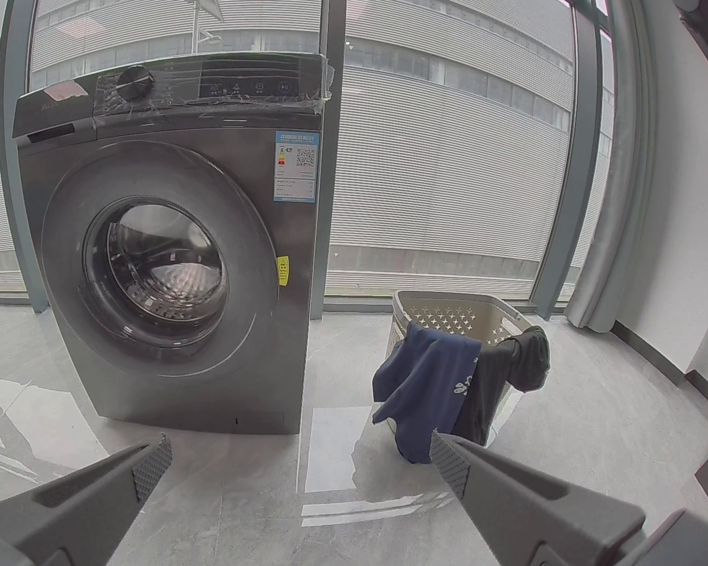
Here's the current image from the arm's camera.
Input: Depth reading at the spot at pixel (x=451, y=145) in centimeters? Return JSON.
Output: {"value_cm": 126.3}
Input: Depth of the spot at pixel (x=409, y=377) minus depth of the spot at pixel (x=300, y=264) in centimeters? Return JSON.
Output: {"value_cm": 11.0}
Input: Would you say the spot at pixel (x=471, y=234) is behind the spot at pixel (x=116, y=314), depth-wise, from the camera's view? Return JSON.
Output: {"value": true}
